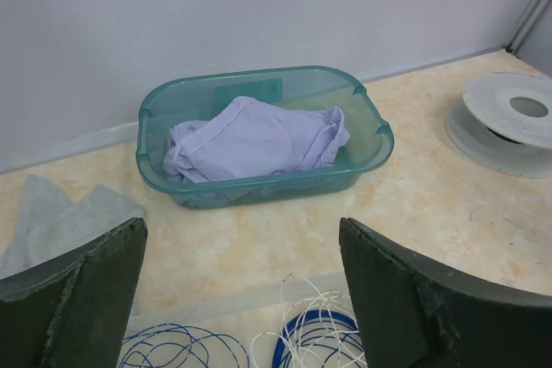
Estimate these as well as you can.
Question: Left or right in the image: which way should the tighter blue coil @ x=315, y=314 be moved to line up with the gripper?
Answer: Left.

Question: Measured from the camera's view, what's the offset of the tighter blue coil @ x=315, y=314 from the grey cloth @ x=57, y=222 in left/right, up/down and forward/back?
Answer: Right: 13.8 inches, down: 3.9 inches, back: 3.0 inches.

